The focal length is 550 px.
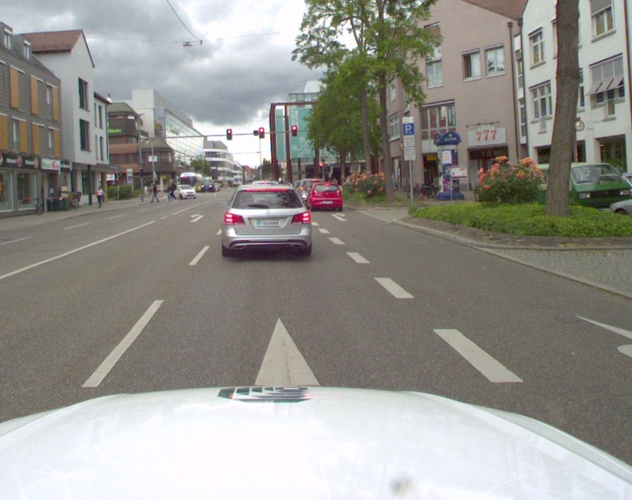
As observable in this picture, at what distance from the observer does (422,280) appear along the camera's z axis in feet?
28.1

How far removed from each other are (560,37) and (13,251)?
44.1 feet

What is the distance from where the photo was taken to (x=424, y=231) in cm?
1624

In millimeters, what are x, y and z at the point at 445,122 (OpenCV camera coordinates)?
(10136, -10191, 44477)

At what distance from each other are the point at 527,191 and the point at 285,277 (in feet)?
34.7

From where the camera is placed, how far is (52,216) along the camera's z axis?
92.8 ft

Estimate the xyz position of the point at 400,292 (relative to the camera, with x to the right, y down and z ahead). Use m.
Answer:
(1.09, 0.53, 7.70)

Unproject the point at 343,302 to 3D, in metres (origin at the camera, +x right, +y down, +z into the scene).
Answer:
(0.30, 0.63, 7.12)

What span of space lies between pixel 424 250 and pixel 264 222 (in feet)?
12.3

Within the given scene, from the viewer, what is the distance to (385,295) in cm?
746

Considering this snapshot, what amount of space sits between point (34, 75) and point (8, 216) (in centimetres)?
920

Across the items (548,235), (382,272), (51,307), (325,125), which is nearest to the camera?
(51,307)

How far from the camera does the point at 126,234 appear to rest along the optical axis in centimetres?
1598

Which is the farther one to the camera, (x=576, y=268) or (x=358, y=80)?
(x=358, y=80)

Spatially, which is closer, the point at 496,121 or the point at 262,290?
the point at 262,290

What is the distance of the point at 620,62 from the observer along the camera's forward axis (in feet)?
91.1

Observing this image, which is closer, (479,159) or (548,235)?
(548,235)

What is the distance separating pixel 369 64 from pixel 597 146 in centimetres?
1304

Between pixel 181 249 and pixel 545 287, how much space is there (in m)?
7.45

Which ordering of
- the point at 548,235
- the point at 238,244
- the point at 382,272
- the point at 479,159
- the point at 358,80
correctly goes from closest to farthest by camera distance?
the point at 382,272 < the point at 238,244 < the point at 548,235 < the point at 358,80 < the point at 479,159

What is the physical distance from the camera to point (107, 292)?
735cm

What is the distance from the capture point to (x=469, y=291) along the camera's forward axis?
25.7ft

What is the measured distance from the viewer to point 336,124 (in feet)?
132
